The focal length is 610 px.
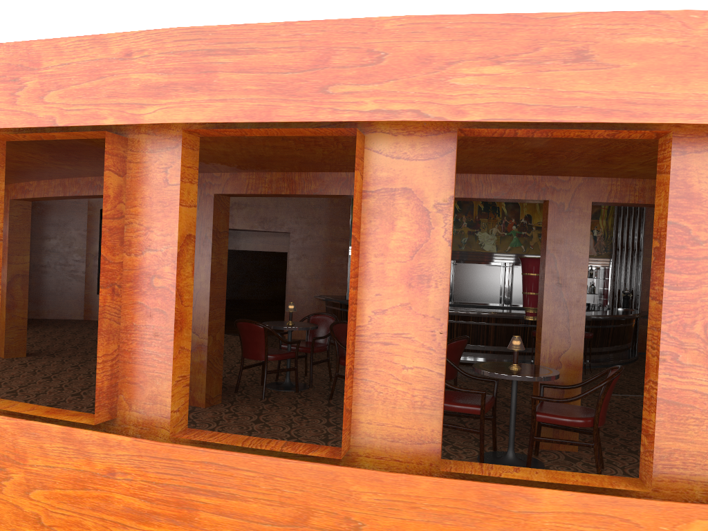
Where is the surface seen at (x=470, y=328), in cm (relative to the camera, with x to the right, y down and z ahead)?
(222, 104, 1169)

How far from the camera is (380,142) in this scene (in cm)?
278

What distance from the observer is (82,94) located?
116 inches

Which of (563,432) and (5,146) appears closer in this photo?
(5,146)

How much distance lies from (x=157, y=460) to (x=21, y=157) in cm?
382

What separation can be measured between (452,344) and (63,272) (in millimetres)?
9640

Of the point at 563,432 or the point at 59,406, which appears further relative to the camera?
the point at 59,406

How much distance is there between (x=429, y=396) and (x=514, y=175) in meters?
2.86

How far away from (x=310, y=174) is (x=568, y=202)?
2.21 m

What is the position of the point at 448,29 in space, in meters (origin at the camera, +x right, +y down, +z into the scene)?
(0.38, -1.00, 2.50)

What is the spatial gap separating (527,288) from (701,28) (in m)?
5.11

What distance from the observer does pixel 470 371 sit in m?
10.9

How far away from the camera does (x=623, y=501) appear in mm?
2408

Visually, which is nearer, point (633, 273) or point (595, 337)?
point (595, 337)

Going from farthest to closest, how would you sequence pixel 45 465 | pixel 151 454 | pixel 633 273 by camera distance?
pixel 633 273
pixel 45 465
pixel 151 454

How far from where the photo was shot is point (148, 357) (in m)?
3.10

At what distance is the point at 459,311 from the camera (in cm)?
1147

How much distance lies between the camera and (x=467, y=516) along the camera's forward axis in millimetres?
2511

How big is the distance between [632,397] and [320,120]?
6223 mm

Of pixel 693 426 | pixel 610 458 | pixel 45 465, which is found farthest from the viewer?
pixel 610 458

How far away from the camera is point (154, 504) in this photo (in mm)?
2835

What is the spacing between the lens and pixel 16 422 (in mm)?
3097

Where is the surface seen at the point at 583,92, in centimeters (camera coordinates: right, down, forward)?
(90, -71, 241)
